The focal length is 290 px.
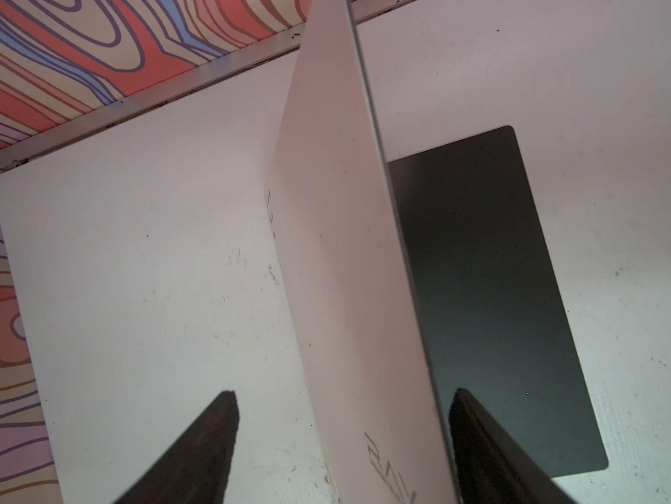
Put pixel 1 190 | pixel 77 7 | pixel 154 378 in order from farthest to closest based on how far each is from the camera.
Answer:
pixel 1 190 → pixel 154 378 → pixel 77 7

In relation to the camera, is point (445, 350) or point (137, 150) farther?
point (137, 150)

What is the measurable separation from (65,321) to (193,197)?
201 mm

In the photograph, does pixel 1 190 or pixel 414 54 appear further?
pixel 1 190

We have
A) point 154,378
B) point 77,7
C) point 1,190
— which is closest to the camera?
point 77,7

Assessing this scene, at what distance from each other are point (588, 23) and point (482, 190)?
0.18 m

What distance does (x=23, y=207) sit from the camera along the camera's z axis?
34.3 centimetres

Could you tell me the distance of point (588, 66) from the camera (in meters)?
0.27

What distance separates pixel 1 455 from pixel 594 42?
752 millimetres

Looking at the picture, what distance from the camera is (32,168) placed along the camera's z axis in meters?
0.34

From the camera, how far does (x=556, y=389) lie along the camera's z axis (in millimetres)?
269

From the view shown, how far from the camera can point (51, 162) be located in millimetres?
339

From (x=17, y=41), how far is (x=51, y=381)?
325 mm

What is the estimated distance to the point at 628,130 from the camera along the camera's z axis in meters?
0.26

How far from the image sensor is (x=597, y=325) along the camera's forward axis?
26.5 centimetres

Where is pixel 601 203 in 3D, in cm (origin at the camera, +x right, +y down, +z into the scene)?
(24.7, -4.2, 26.6)

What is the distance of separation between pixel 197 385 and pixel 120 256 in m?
0.16

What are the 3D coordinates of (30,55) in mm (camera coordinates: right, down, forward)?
(-286, -173, 270)

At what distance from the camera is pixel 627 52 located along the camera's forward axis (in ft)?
0.87

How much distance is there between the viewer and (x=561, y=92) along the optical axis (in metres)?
0.27

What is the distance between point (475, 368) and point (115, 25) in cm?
45.3

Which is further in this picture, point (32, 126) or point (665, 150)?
point (32, 126)

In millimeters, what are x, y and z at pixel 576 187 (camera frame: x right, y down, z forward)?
(226, -57, 268)
